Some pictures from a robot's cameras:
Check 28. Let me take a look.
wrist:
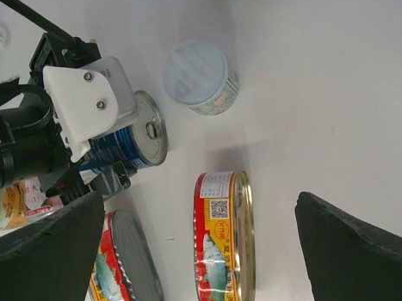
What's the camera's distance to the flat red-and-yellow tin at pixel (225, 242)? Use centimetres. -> 31.0 cm
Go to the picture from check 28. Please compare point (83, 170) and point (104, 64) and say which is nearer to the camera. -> Point (104, 64)
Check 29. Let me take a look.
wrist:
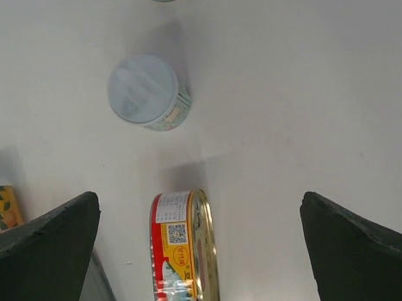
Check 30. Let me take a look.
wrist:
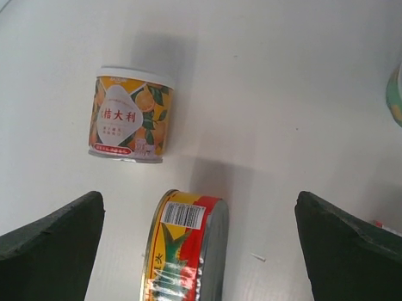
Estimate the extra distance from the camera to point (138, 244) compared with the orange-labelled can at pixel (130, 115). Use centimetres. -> 6.1 cm
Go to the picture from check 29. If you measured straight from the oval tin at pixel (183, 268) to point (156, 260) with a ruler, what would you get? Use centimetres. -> 2.6 cm
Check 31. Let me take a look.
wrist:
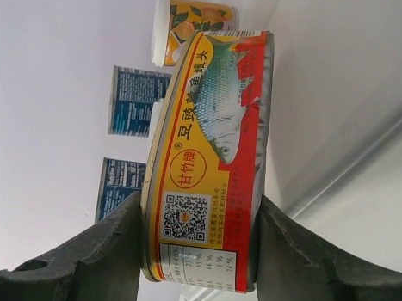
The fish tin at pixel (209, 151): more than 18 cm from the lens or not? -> No
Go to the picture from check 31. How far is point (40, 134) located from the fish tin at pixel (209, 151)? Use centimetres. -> 46.2 cm
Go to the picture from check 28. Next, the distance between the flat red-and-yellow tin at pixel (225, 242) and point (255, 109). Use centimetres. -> 15.5 cm
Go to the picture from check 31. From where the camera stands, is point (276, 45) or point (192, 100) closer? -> Point (192, 100)
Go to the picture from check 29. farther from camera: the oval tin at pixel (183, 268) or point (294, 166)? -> Point (294, 166)
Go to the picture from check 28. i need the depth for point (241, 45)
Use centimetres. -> 39.5 cm
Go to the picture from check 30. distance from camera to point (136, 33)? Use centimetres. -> 33.4 cm
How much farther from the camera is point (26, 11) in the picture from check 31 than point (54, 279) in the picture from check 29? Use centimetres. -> 36.7 cm
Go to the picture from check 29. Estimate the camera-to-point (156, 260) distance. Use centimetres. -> 29.9 cm
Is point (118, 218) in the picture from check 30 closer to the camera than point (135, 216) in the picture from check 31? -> No
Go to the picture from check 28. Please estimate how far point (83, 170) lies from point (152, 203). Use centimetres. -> 9.5 cm
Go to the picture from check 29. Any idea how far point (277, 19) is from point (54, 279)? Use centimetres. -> 33.8 cm
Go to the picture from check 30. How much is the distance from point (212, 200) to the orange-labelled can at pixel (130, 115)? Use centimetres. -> 9.3 cm
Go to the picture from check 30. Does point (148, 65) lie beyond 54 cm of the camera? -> No
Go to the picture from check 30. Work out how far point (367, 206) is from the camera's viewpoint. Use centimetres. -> 25.8 cm
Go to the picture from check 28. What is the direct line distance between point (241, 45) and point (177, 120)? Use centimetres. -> 11.5 cm
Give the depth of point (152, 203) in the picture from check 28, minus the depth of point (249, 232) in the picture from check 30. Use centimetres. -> 12.2 cm
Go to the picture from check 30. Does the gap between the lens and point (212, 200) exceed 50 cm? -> No
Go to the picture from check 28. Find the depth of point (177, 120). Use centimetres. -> 41.2 cm
